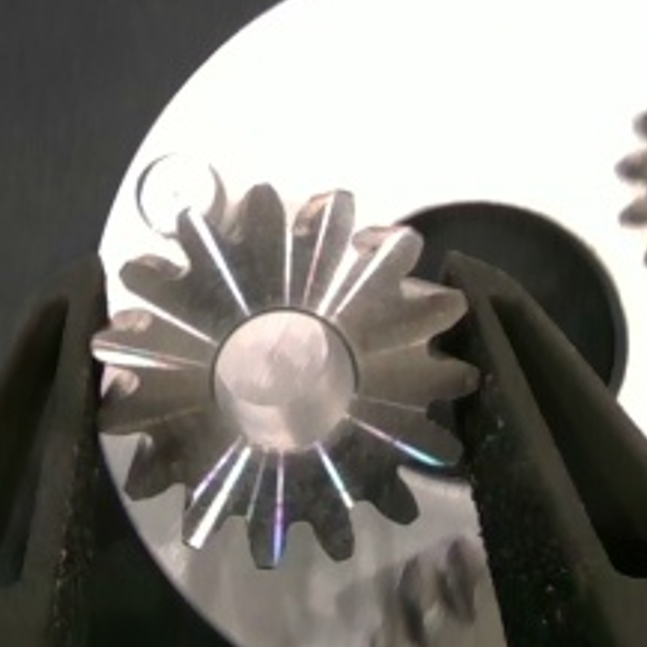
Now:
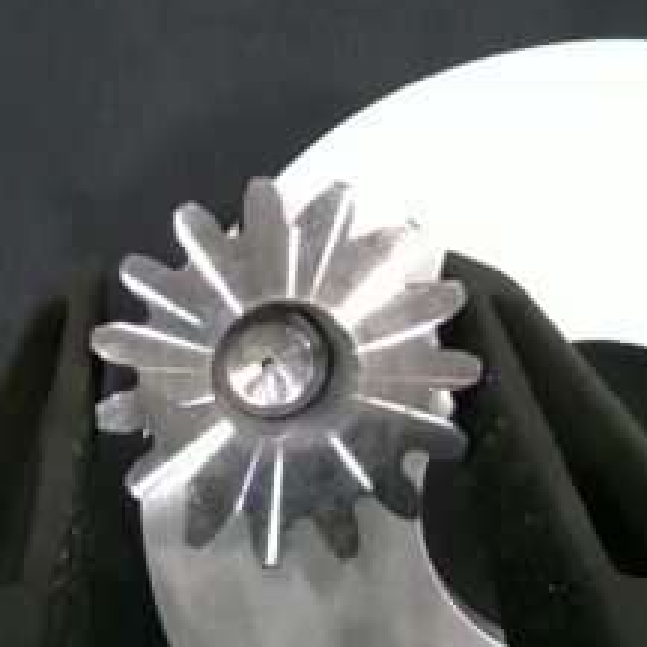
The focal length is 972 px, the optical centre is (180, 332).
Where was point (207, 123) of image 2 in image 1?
[144, 38]
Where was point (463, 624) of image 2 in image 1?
hidden
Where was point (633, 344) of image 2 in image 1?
[506, 205]
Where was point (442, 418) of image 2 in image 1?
on the gripper
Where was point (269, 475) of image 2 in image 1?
moved
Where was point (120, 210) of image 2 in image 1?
[73, 114]
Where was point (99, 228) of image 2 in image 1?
[56, 130]
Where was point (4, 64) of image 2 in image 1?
out of view
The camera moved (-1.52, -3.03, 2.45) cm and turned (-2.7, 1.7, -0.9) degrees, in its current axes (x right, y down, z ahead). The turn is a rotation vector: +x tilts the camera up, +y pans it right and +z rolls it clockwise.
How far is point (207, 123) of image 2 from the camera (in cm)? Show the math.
In image 1: (144, 38)
Lens distortion: small
Corrected for the turn = (144, 38) rotated by (2.7, -1.7, 0.9) degrees = (119, -14)
Parallax in y = -14 - 123 = -137 px
Pixels from centre = -14 - 332 = -346 px
Depth = (focal length * move down - pixels from centre * move ahead) / parallax = (972 * (-3.03) - (-346) * 2.45) / (-137) = (-2945.16 - (-847.7)) / (-137) = -2097.46 / (-137) = 15.3 cm
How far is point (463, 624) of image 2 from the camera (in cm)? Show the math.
In image 1: hidden, so can't triangulate
Estimated depth ~ 14.5 cm
